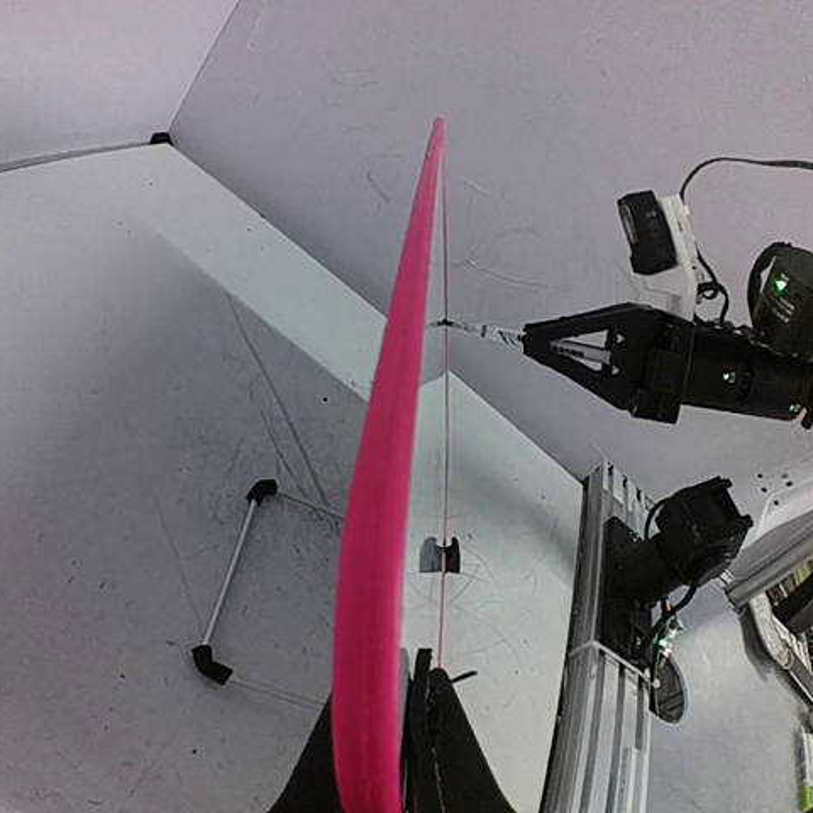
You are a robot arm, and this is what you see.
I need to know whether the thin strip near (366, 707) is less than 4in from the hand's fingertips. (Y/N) Y.
